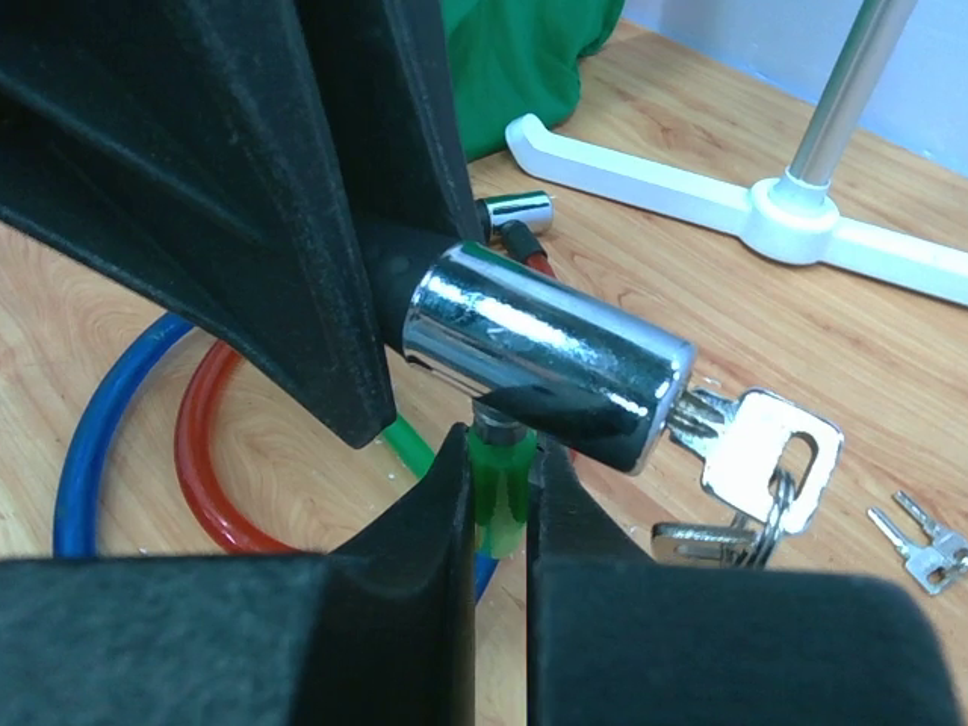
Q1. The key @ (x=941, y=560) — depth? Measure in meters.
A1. around 0.272 m

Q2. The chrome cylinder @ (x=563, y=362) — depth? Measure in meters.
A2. around 0.088 m

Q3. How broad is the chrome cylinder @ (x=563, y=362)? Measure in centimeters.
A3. around 2.0 cm

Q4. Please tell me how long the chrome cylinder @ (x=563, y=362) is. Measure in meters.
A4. around 0.039 m

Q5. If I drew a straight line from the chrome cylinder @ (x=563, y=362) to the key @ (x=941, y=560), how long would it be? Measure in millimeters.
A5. around 263 mm

